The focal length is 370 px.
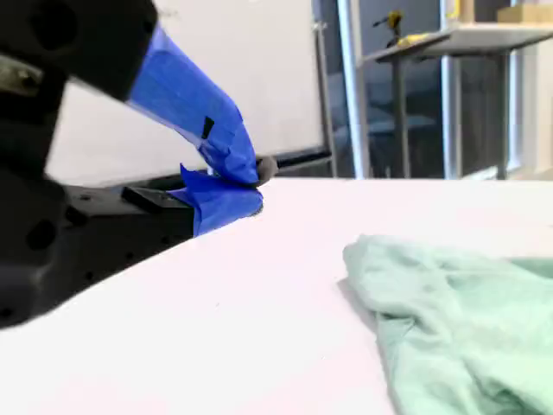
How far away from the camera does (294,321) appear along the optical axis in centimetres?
21.3

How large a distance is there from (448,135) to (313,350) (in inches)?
80.01

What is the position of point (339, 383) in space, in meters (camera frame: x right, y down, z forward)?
(0.018, 0.084, 0.157)

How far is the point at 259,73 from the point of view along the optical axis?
1169 mm

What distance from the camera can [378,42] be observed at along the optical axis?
173.2 centimetres

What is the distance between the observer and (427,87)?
1901mm

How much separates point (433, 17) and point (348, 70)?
580 mm

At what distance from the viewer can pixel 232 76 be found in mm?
1107

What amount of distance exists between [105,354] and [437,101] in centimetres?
202.7

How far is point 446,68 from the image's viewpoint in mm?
1920

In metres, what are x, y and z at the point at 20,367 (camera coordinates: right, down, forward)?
(-0.154, 0.103, 0.214)

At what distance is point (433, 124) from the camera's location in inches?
77.22

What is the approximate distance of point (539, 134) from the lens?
217.5cm

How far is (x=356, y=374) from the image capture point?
0.161m

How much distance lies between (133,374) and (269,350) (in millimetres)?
68

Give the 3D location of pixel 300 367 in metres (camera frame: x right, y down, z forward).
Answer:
(0.002, 0.084, 0.171)

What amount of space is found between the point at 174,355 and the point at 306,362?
0.242 ft

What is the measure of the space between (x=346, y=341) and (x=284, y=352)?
3.1 cm
